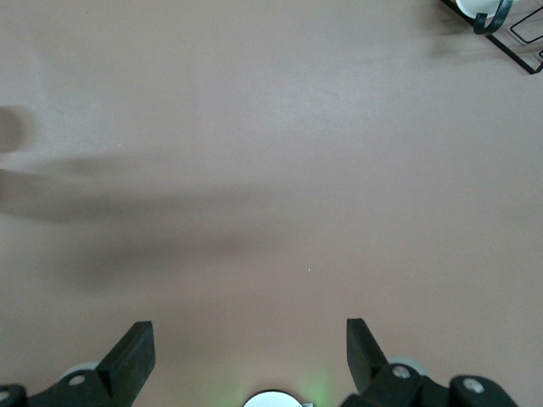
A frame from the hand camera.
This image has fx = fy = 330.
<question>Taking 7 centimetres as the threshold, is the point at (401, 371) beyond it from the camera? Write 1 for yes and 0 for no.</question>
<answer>1</answer>
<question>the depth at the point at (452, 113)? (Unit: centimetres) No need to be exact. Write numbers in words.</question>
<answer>sixty-one centimetres</answer>
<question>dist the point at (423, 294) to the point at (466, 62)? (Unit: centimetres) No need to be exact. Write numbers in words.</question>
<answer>forty-six centimetres</answer>
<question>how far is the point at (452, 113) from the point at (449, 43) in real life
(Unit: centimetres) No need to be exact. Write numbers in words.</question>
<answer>twelve centimetres</answer>
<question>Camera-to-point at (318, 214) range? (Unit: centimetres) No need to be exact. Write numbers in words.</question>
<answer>sixty-five centimetres</answer>
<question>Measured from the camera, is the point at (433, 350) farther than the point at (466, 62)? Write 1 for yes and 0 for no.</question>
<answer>1</answer>
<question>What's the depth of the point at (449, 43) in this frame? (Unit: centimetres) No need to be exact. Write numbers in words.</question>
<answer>fifty-nine centimetres</answer>
